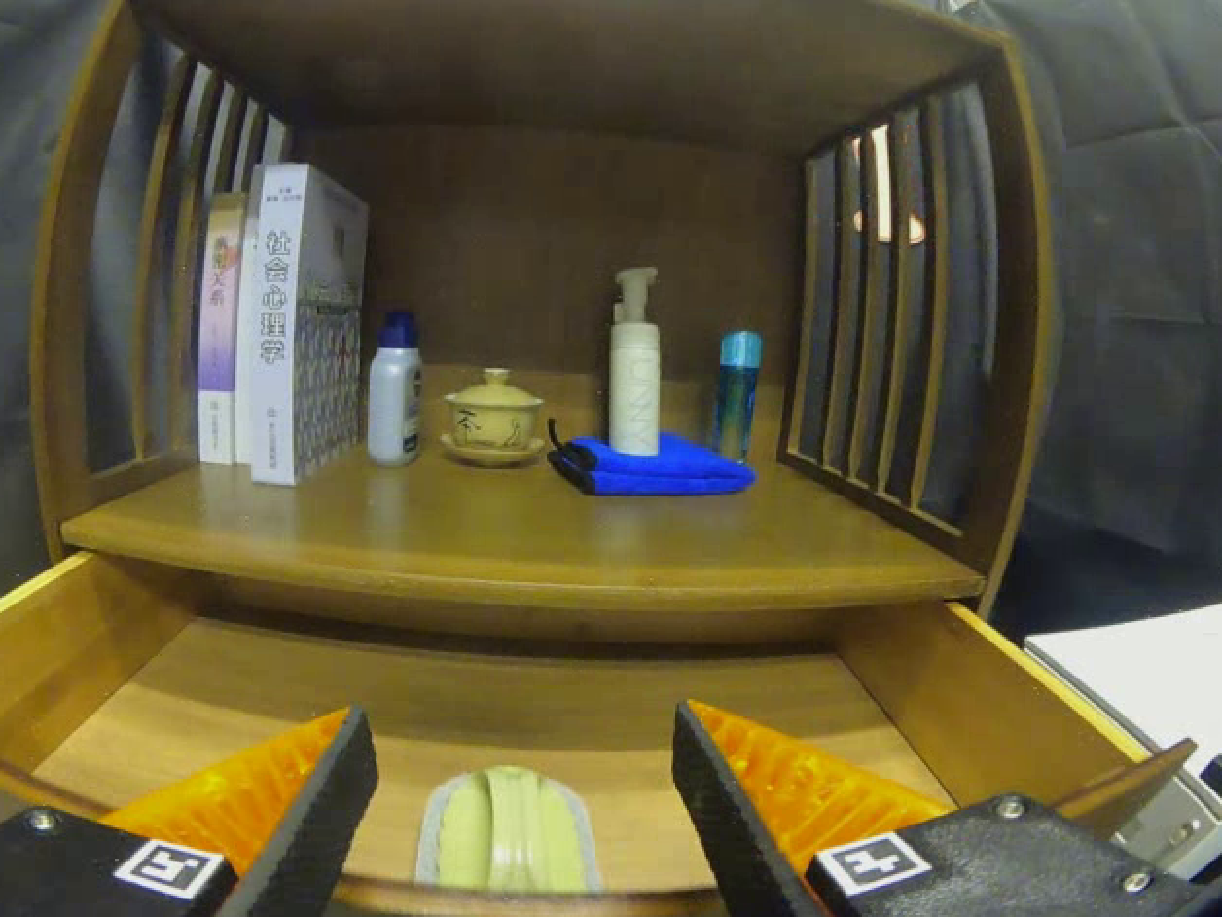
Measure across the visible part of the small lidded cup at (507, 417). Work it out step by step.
Actual size ≈ 7.7 cm
Opposite edges: (450, 417), (545, 417)
Size in pixels = 545 - 450 = 95 px
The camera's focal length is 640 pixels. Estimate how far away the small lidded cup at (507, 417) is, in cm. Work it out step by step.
Distance = focal length * actual size / size in pixels = 640 * 7.7 / 95 = 51.9 cm
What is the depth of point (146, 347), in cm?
37.3
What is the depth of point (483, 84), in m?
0.455
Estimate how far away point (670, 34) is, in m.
0.336
